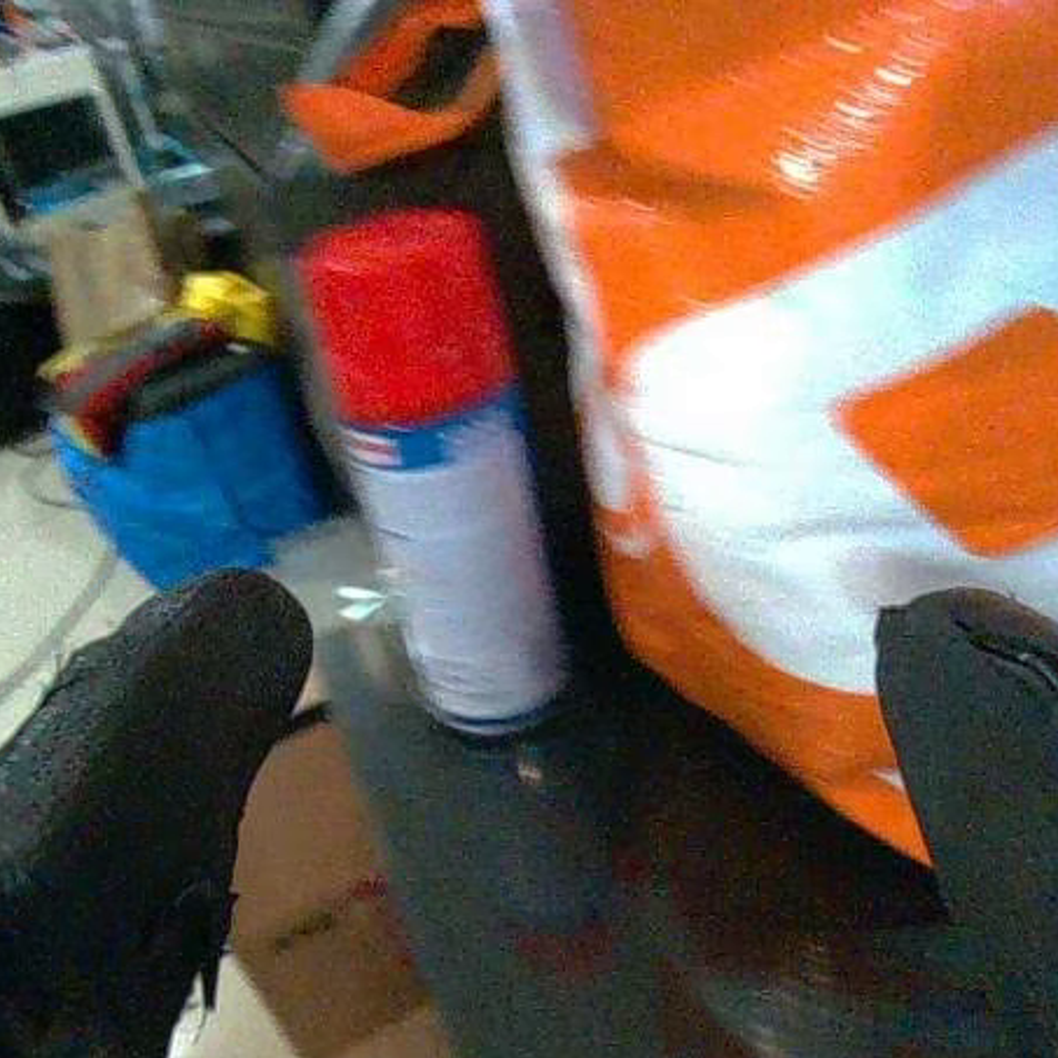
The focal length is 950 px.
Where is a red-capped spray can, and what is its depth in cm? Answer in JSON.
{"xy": [398, 286], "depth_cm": 27.8}
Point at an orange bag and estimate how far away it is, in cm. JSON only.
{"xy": [902, 258], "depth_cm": 19.7}
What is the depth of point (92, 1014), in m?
0.063
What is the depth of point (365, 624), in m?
0.472
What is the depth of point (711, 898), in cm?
31.9
